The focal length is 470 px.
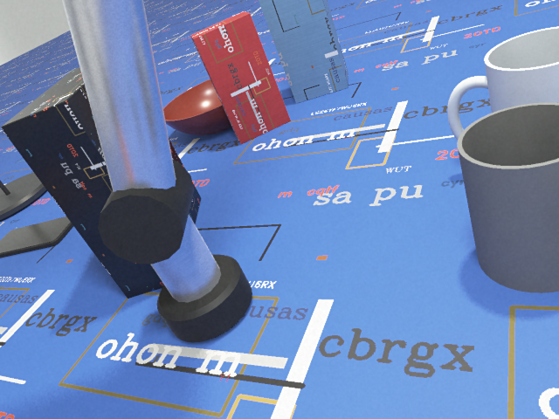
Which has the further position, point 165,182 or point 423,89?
point 423,89

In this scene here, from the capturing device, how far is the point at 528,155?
341 mm

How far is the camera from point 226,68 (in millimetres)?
669

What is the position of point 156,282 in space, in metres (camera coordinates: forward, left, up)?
(0.479, 0.126, -0.075)

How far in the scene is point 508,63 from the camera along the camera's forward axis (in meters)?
0.410

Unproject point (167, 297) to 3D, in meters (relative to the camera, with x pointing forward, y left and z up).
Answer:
(0.407, 0.098, -0.076)

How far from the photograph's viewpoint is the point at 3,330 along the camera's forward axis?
529 mm

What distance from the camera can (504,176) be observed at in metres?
0.276

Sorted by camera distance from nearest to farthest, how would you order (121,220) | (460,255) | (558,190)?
1. (558,190)
2. (121,220)
3. (460,255)

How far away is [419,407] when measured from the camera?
283mm

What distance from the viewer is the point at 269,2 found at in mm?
697

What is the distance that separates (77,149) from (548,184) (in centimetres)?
35.4

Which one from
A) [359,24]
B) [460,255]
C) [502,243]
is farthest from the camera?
[359,24]

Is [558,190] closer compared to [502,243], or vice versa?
[558,190]

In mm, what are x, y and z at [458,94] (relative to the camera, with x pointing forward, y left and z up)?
(409, -157, 101)

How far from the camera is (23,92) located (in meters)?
2.295

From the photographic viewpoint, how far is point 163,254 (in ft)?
1.151

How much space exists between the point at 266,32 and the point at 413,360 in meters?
1.211

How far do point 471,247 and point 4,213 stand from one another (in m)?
0.785

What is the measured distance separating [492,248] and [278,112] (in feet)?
1.510

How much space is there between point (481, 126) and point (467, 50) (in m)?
0.444

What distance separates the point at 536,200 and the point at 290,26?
0.533 meters

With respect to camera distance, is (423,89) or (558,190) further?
(423,89)
